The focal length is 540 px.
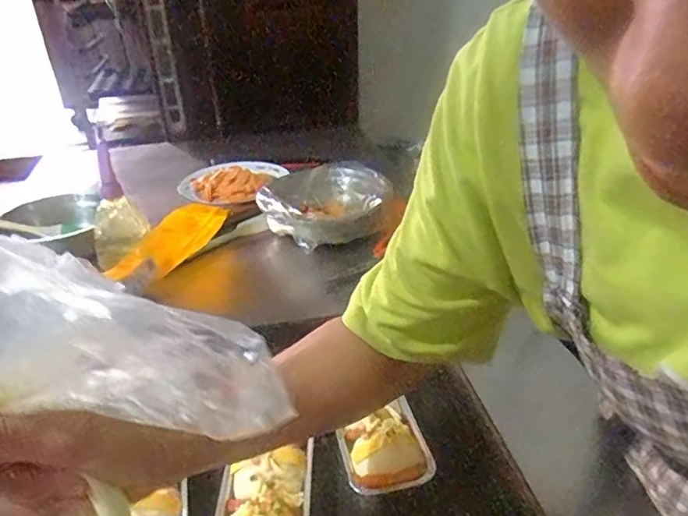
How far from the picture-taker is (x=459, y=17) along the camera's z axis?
52.40 inches

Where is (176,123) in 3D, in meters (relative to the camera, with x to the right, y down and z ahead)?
(-0.436, -0.351, 1.400)

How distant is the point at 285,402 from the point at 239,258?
70.3 cm

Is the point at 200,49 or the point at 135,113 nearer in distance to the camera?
the point at 200,49

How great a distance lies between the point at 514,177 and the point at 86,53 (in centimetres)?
238.3

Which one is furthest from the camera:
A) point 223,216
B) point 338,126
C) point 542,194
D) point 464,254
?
point 338,126

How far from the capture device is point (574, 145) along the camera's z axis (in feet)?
0.81

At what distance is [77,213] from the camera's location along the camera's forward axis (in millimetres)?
926

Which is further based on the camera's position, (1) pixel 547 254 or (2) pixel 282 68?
(2) pixel 282 68

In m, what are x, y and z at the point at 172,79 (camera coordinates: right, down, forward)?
(-0.427, -0.447, 1.340)

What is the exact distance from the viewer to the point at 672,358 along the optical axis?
233mm

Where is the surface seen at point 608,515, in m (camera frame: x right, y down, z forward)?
(0.232, 0.226, 0.470)

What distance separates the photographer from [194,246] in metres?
0.81

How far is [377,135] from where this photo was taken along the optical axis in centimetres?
134.7

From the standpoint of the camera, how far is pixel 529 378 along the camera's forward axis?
0.67m

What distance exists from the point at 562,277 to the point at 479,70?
0.11 meters

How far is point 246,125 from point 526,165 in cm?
122.2

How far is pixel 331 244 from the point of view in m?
0.82

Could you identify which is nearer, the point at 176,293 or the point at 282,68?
the point at 176,293

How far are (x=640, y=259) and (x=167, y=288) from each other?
2.146ft

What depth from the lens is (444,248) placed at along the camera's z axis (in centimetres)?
32.1

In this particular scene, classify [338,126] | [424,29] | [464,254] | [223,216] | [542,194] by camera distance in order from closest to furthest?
[542,194]
[464,254]
[223,216]
[424,29]
[338,126]

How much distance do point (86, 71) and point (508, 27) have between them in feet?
8.05
